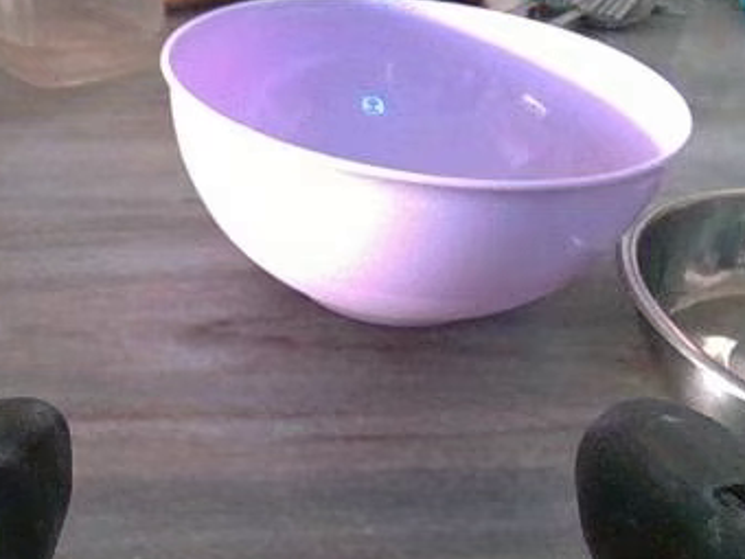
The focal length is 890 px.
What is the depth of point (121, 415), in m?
0.213
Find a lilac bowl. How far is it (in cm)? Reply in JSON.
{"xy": [340, 165], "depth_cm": 18.6}
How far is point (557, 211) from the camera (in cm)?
19.5
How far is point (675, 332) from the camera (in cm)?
21.5
